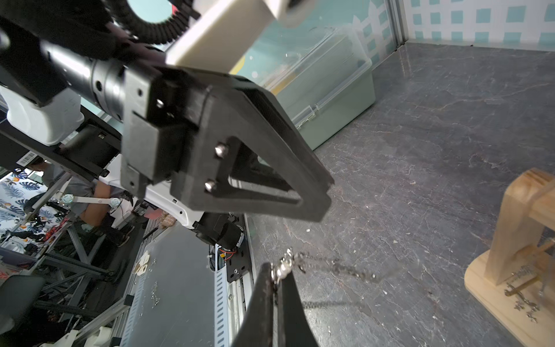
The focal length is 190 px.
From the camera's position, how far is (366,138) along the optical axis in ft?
1.631

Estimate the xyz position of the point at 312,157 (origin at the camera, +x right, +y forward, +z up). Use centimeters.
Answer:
(2.3, 11.3, 0.6)

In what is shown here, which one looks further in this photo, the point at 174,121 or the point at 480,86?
the point at 480,86

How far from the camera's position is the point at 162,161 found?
0.324ft

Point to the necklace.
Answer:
(336,267)

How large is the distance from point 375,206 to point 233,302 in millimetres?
363

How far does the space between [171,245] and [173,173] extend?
0.755m

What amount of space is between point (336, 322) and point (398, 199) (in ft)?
0.748

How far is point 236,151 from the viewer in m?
0.109

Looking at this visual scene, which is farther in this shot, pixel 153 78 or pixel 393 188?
pixel 393 188

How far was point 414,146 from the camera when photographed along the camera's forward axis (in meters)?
0.408

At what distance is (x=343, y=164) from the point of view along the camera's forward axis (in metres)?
0.489

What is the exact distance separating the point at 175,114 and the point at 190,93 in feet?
0.047

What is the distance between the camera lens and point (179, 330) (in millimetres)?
478

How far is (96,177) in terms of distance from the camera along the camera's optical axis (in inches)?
12.77

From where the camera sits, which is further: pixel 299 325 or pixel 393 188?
pixel 393 188

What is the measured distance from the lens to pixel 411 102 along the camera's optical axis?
48.1 cm

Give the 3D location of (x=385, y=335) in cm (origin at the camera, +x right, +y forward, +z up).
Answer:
(15.6, 26.9, -21.7)
